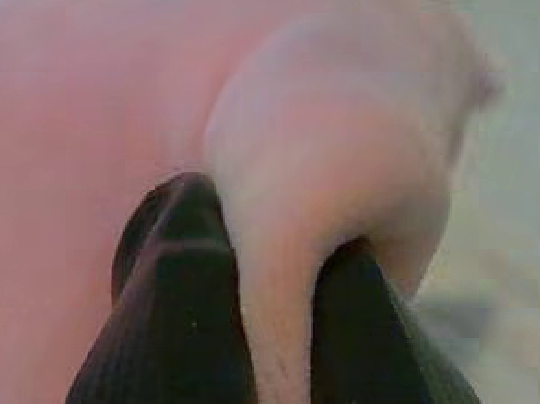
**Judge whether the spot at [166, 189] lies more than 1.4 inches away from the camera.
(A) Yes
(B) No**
A

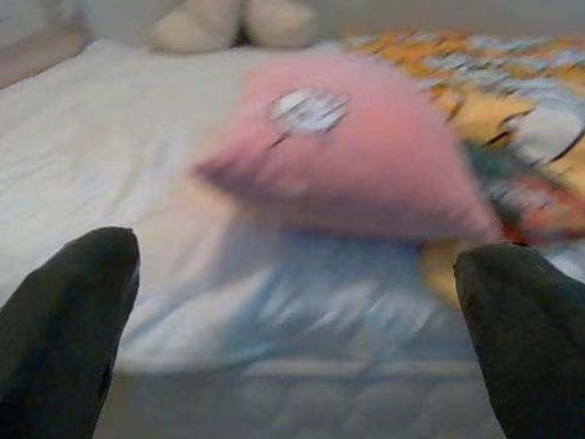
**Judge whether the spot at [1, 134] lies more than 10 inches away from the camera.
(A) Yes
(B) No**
A

